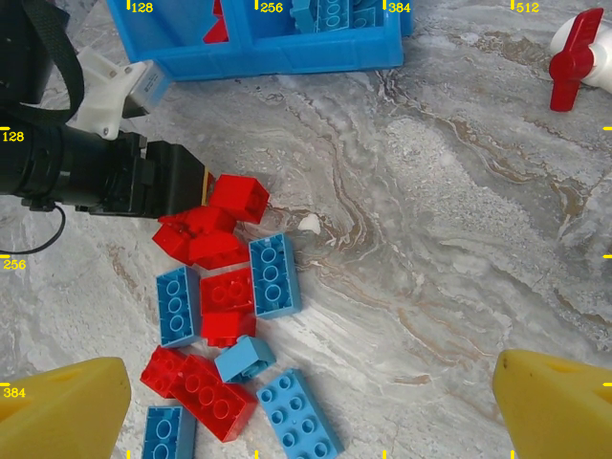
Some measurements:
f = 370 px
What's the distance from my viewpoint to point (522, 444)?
Approx. 8.3 cm
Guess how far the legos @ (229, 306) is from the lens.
Approx. 30.2 cm
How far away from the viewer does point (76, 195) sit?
Approx. 25.5 cm
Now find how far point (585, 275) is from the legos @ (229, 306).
Approx. 25.6 cm
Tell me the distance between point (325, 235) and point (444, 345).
Approx. 12.6 cm
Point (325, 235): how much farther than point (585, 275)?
Approx. 7.4 cm
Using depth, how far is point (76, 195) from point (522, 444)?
Approx. 27.9 cm
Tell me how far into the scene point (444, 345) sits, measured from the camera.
Approx. 25.8 cm
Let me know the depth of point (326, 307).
Approx. 29.6 cm
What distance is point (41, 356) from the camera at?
Approx. 37.0 cm
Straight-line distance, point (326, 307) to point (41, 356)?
Approx. 29.8 cm
